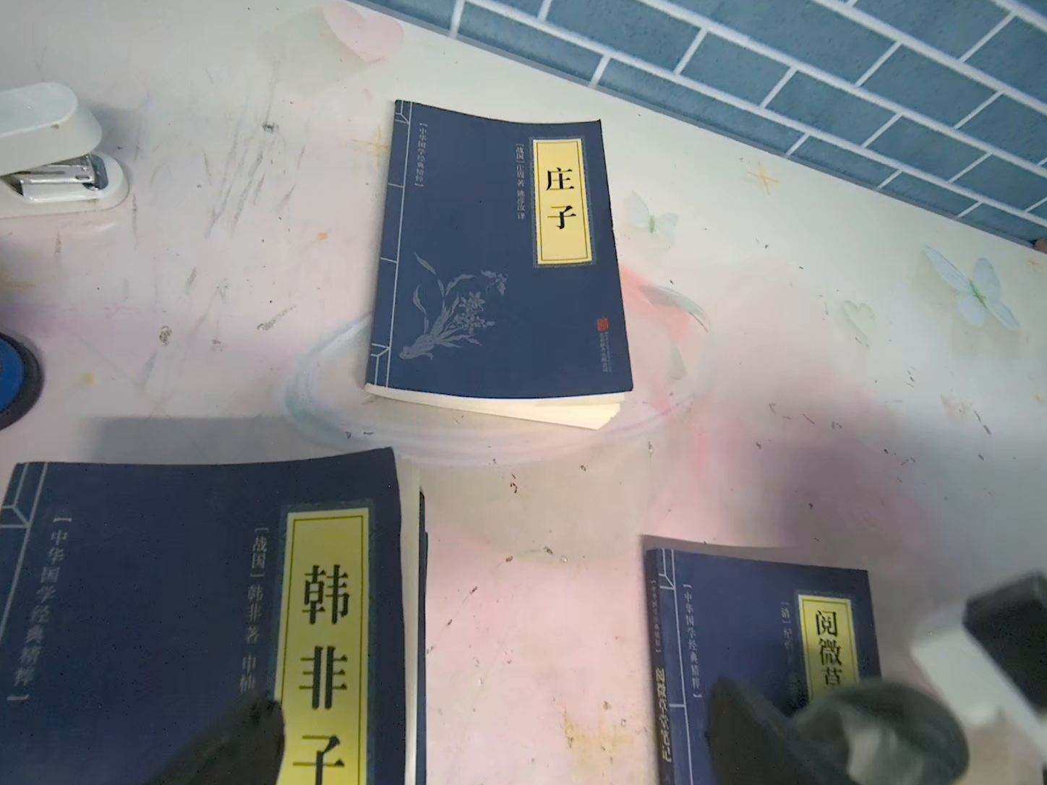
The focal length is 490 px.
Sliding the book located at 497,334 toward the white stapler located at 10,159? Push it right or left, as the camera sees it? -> left
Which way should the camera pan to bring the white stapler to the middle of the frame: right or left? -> left
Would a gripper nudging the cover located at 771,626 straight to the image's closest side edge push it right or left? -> right
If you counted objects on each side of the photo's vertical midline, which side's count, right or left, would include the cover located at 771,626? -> right
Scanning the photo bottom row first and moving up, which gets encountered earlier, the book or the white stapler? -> the book
